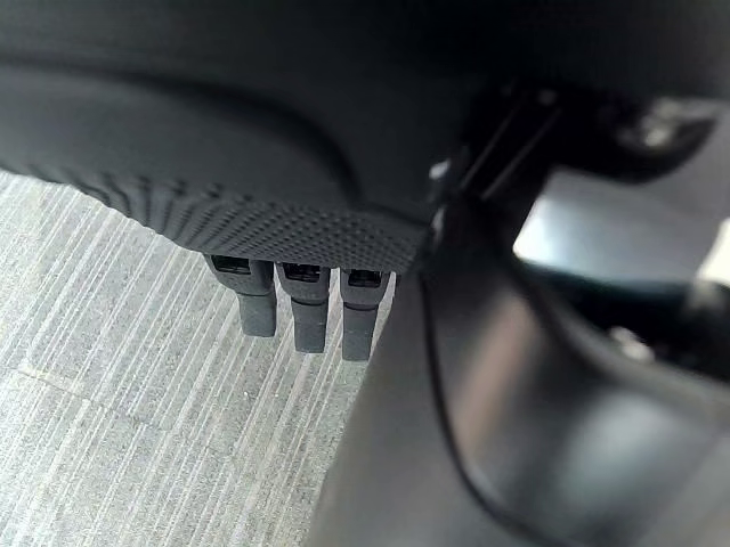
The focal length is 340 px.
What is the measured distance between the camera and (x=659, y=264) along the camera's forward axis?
0.186ft

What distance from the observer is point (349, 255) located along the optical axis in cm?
8.3

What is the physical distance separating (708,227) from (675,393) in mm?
27

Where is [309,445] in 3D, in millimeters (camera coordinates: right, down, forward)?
(-84, 186, 406)

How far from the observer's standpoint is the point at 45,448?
376 millimetres

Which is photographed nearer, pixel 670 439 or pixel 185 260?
pixel 670 439

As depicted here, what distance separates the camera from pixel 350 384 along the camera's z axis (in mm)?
424

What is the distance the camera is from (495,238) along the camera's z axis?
62mm

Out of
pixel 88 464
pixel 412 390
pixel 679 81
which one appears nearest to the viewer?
pixel 679 81

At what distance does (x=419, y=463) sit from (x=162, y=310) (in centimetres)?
44.5

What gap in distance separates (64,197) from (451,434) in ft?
1.860

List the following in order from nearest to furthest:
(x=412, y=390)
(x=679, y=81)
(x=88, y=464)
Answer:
(x=679, y=81), (x=412, y=390), (x=88, y=464)

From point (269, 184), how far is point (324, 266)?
1.22 inches

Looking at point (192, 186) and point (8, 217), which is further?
point (8, 217)

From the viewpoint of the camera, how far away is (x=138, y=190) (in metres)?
0.065

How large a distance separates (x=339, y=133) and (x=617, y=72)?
0.126ft

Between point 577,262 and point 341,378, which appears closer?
point 577,262

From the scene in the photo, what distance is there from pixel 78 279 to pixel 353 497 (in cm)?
49.3

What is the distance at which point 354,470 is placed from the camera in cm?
7.6

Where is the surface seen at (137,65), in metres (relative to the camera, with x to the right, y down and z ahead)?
(-0.032, -0.029, 0.045)

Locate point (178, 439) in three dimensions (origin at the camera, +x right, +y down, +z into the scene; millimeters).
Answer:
(-231, 173, 394)

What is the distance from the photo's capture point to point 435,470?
2.42 inches

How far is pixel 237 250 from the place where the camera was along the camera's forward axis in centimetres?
8.7
